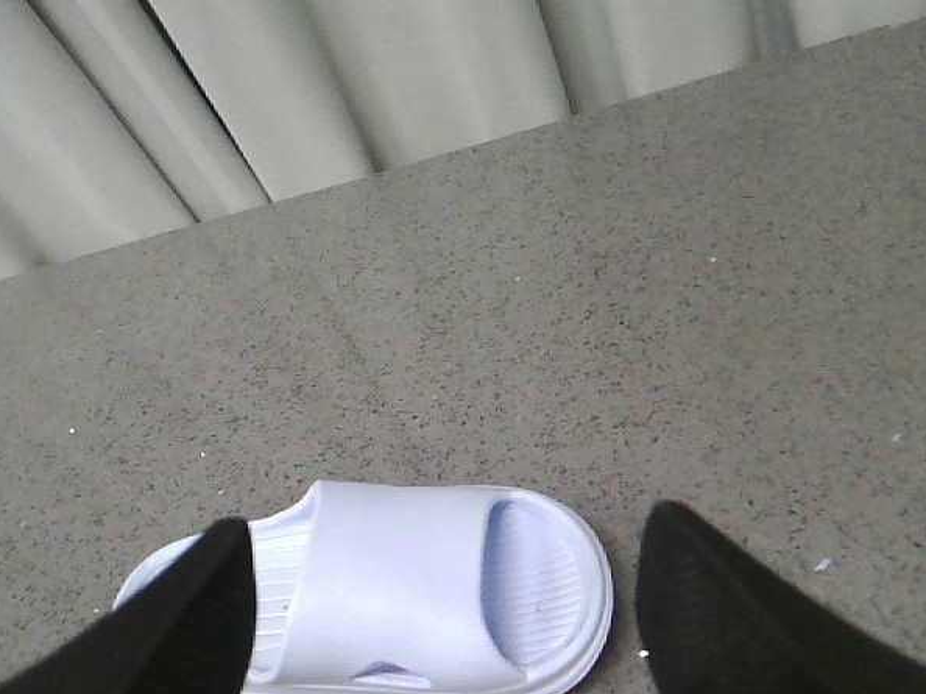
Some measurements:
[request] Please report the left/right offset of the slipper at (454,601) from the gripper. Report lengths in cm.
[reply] 0.4 cm to the right
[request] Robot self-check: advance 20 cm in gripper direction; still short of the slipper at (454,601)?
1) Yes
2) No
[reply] 2)
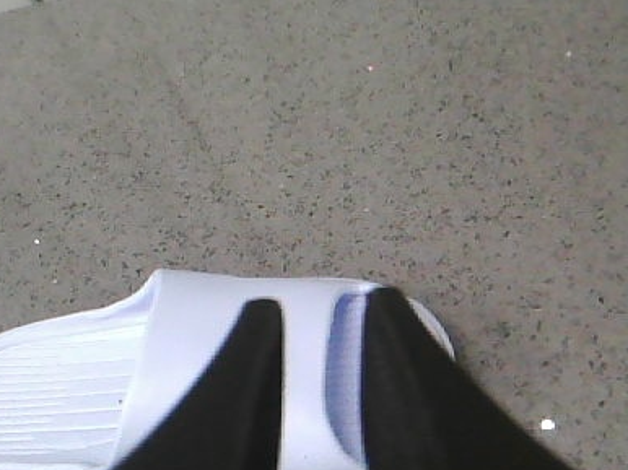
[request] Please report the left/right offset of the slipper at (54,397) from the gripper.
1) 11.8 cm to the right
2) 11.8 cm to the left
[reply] 2)
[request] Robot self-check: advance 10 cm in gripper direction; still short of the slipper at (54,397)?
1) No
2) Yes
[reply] 2)
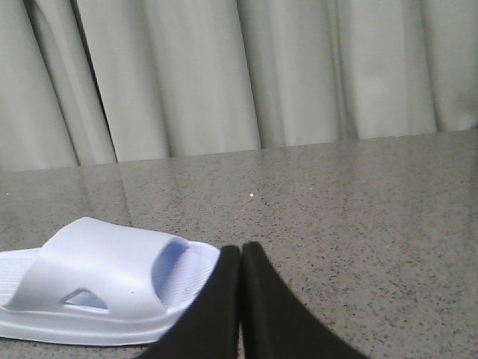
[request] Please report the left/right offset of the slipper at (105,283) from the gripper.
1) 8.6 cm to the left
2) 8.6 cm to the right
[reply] 1)
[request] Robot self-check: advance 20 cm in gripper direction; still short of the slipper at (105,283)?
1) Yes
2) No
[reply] 2)
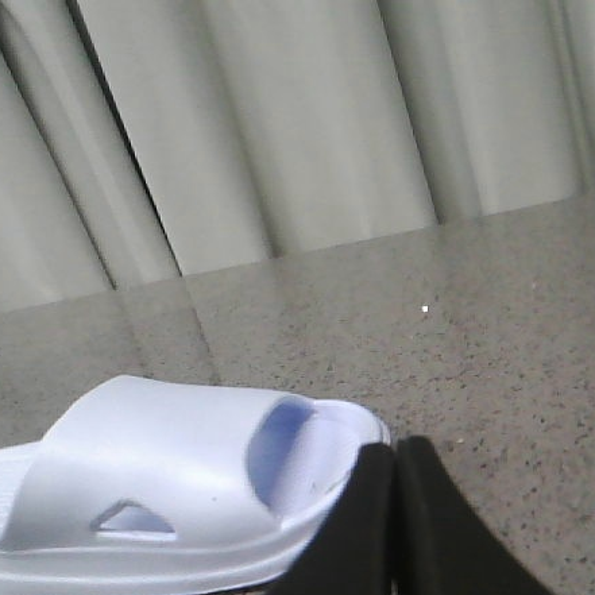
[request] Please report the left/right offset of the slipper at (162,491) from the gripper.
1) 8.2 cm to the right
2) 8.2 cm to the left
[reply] 2)
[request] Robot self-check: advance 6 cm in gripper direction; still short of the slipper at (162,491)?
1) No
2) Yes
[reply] 2)
